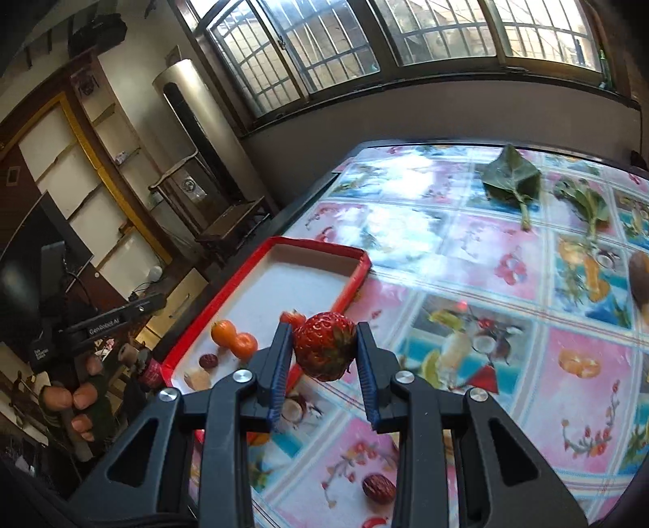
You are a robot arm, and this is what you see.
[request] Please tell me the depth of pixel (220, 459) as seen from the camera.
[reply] 1.7 inches
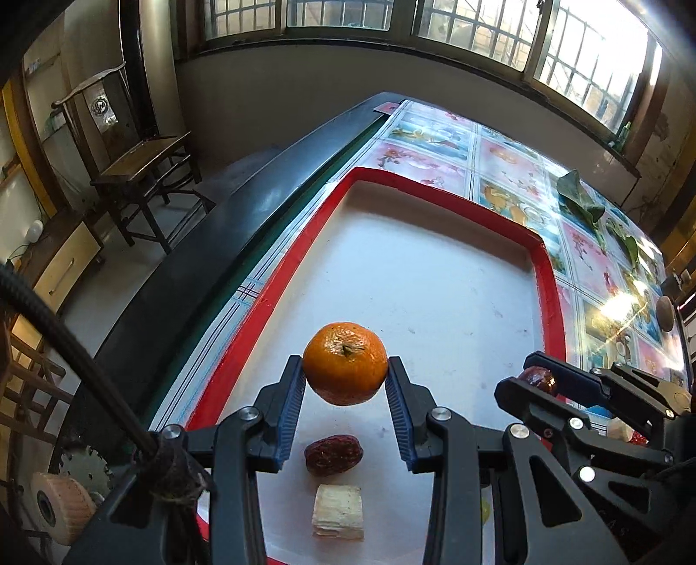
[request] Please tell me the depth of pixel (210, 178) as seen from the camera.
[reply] 28.6 inches
